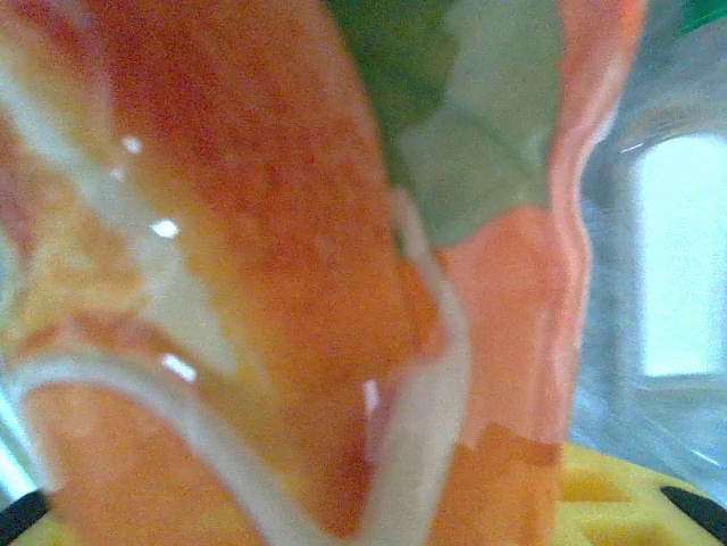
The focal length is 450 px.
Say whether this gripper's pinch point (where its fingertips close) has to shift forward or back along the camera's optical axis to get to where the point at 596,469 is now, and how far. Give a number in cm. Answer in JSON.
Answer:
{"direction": "back", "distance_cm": 2.6}

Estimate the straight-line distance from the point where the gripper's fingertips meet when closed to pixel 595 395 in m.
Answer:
0.097

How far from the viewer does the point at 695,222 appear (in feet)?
0.466

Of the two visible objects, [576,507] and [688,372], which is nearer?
[576,507]

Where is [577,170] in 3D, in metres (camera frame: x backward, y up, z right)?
(-0.140, 0.031, 0.066)

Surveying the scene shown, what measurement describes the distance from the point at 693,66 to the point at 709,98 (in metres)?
0.011

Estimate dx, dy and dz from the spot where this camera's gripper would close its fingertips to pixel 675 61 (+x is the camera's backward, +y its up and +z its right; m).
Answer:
(-0.039, 0.098, 0.092)

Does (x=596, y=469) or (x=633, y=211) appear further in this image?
(x=633, y=211)

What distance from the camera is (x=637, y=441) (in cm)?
15.5

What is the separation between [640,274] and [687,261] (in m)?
0.016

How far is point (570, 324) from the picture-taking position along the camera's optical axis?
0.483 ft

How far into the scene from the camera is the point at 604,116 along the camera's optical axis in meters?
0.136

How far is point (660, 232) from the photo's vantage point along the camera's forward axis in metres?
0.142

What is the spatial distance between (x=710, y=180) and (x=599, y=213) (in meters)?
0.037

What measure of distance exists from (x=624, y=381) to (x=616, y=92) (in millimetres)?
95

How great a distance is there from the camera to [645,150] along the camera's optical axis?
138mm

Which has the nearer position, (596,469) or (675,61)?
(596,469)

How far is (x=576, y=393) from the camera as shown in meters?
0.151

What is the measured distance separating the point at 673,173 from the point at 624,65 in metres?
0.037

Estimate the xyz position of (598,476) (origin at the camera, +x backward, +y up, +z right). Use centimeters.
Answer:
(-6.5, -3.0, 3.4)

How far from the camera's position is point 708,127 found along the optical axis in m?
0.137

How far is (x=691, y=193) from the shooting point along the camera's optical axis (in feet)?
0.461

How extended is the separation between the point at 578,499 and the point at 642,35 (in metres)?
0.133

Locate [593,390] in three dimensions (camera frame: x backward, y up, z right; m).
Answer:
(-0.151, -0.042, 0.077)
